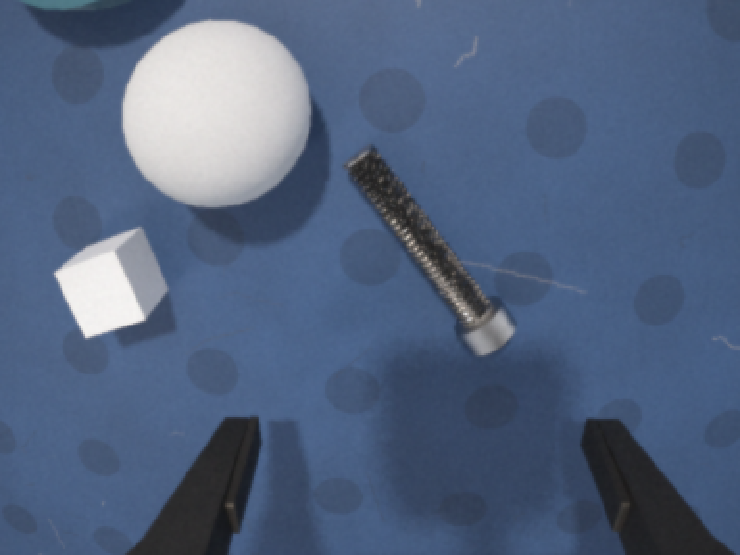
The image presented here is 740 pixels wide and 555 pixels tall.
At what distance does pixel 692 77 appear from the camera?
15.0cm

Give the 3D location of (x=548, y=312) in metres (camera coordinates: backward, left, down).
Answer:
(-0.177, -0.051, 0.010)

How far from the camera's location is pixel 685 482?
20.0 centimetres

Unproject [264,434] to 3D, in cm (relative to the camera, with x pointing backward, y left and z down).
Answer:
(-19.7, 3.4, 5.0)

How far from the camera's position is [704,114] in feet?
0.50

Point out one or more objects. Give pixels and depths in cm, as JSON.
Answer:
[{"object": "block", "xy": [112, 283], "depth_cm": 15.7}, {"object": "ball", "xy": [216, 114], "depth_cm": 11.8}, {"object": "bolt", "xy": [441, 265], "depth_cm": 16.1}]

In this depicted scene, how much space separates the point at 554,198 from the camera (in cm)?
16.5

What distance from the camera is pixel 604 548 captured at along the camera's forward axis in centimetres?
21.3

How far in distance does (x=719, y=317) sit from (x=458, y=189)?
92mm

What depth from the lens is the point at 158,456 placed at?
0.664 ft

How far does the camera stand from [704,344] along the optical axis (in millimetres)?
179

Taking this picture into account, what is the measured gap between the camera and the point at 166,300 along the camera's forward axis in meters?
0.18
